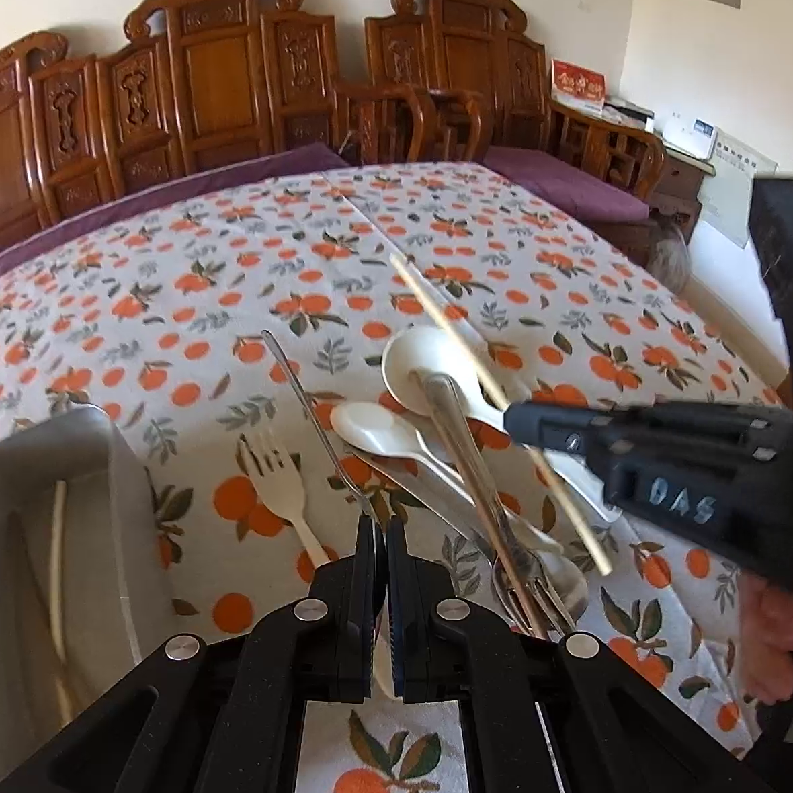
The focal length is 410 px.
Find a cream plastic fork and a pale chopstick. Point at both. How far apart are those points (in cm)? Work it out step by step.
Cream plastic fork: at (275, 466), depth: about 22.8 cm
Pale chopstick: at (58, 560), depth: about 17.4 cm
Difference in the image plane: about 13.7 cm
Depth difference = 22.8 - 17.4 = 5.4 cm
Distance = sqrt(difference in the image plane^2 + depth difference^2) = sqrt(13.7^2 + 5.4^2) = 14.7 cm
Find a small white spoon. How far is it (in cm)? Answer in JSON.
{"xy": [376, 429], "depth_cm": 22.6}
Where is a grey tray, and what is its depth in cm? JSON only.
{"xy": [113, 507], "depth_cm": 14.8}
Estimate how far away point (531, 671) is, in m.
0.067
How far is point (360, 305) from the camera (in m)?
0.326
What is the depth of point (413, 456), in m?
0.221
